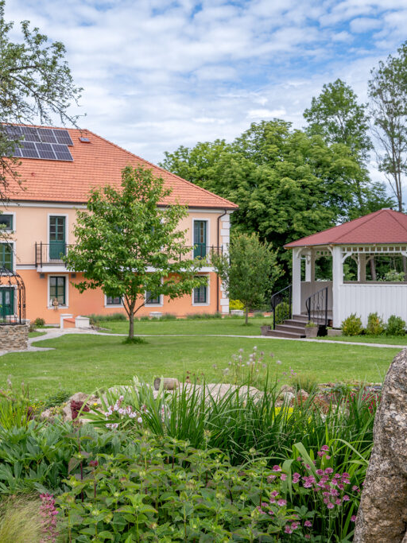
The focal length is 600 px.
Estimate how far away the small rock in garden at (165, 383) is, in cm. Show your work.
Edge pixels: (153, 384), (179, 384)
Physical span ≈ 30.7 cm
Span in pixels = 179 − 153 = 26 px
Depth = focal length × physical span ÷ span in pixels = 600 × 30.7 ÷ 26 = 708.5 cm
